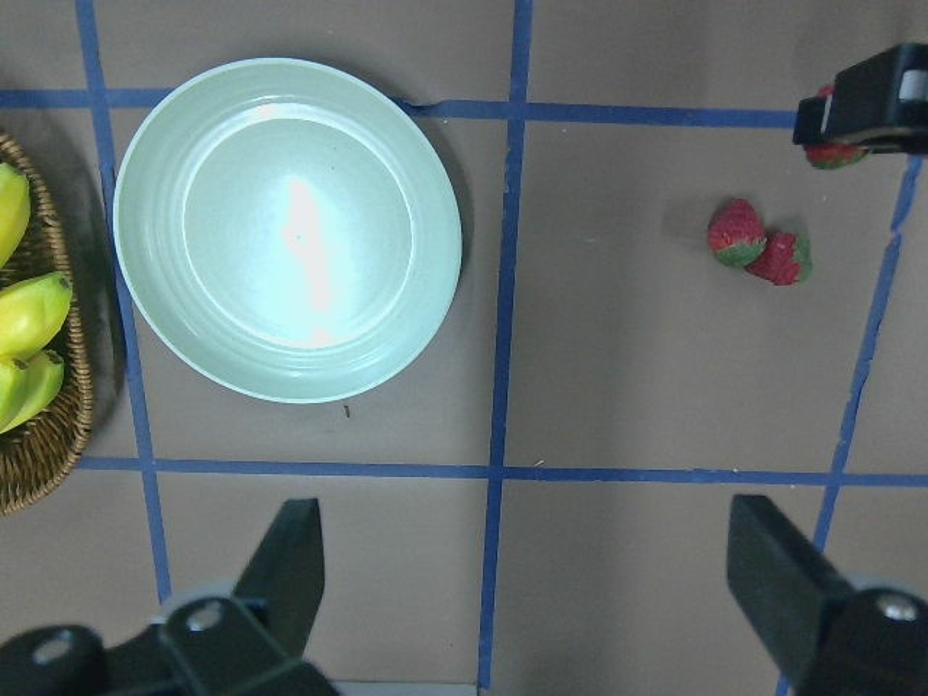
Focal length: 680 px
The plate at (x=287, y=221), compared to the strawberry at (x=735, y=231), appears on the left side in the image.
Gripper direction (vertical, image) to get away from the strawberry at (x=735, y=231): down.
